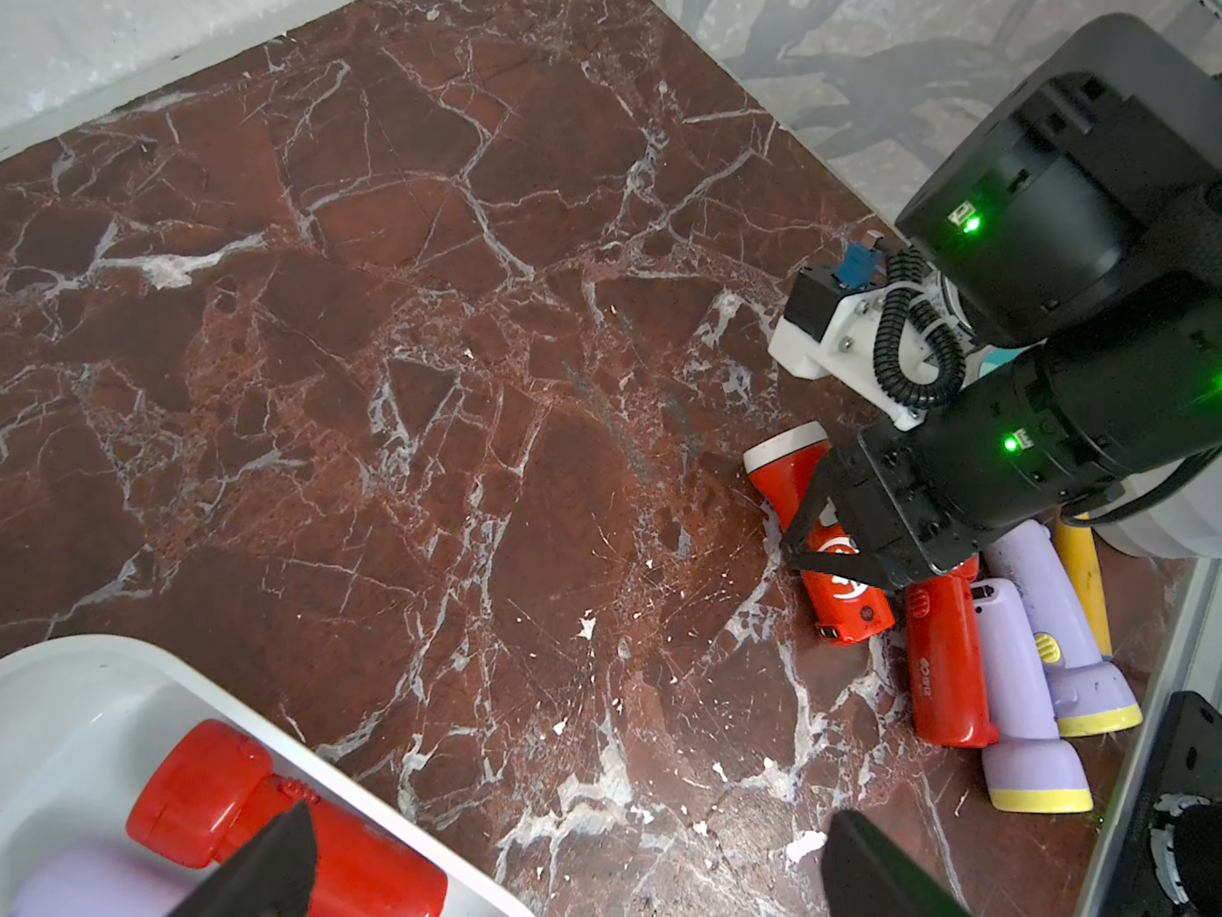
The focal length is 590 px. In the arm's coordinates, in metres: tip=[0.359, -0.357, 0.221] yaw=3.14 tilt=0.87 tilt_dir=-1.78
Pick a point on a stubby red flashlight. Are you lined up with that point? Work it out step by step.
Stubby red flashlight: pixel (854, 613)
Spot straight below the gripper: (465, 781)
Offset right in the picture ≈ 0.210 m
Offset up in the picture ≈ 0.079 m
Picture right, in the arm's axes = (cos(yaw), sin(yaw)) = (cos(3.14), sin(3.14)) = (-1.000, 0.002)
Picture up, in the arm's axes = (-sin(yaw), cos(yaw)) = (-0.002, -1.000)
Move = offset right × picture right + offset up × picture up = 0.210 × (-1.000, 0.002) + 0.079 × (-0.002, -1.000) = (-0.210, -0.079) m
Goal = tip + move = (0.359, -0.357) + (-0.210, -0.079) = (0.149, -0.436) m
Distance to move = √((-0.210)² + (-0.079)²) = 0.224 m
Lined up (within 0.02 m)? 0.224 ≥ 0.02, so no
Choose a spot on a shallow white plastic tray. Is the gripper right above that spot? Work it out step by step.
Shallow white plastic tray: pixel (20, 774)
Spot straight below the gripper: (465, 781)
Offset right in the picture ≈ -0.179 m
Offset up in the picture ≈ 0.005 m
Picture right, in the arm's axes = (cos(yaw), sin(yaw)) = (cos(3.14), sin(3.14)) = (-1.000, 0.002)
Picture up, in the arm's axes = (-sin(yaw), cos(yaw)) = (-0.002, -1.000)
Move = offset right × picture right + offset up × picture up = -0.179 × (-1.000, 0.002) + 0.005 × (-0.002, -1.000) = (0.179, -0.005) m
Goal = tip + move = (0.359, -0.357) + (0.179, -0.005) = (0.538, -0.362) m
Distance to move = √(0.179² + (-0.005)²) = 0.179 m
Lined up (within 0.02 m)? 0.179 ≥ 0.02, so no
